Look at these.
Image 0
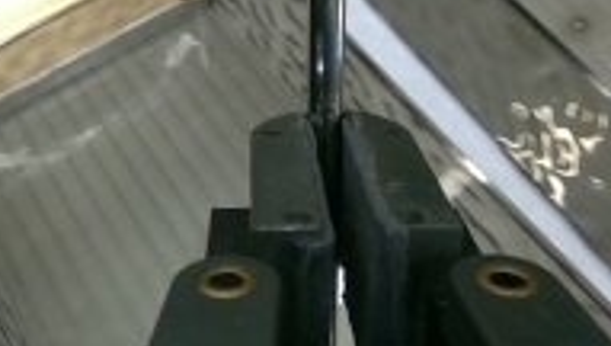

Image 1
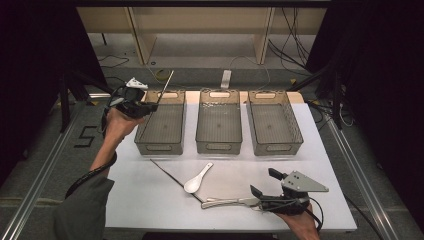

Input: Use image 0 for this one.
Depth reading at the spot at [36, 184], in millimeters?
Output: 295 mm
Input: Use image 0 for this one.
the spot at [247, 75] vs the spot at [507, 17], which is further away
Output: the spot at [247, 75]
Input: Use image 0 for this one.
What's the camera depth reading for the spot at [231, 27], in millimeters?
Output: 328 mm
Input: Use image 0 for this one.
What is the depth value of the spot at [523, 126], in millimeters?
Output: 280 mm
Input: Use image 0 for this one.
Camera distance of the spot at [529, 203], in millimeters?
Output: 294 mm
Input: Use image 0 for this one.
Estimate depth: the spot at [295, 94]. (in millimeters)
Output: 313 mm
